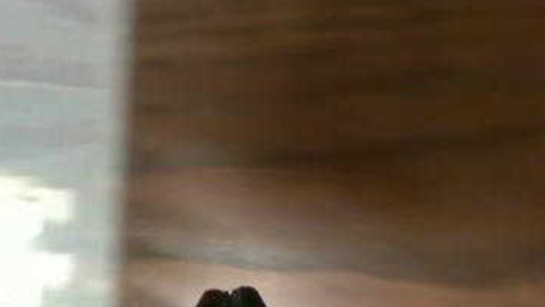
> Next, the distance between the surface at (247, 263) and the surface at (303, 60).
~6.0 cm
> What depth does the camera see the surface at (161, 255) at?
~14.6 cm
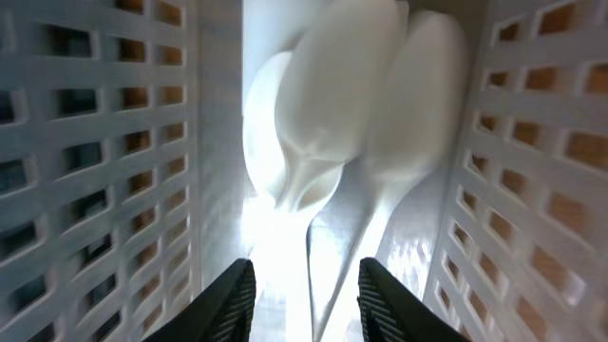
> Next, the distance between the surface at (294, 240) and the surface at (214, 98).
~6.9 cm
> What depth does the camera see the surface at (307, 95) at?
~11.3 cm
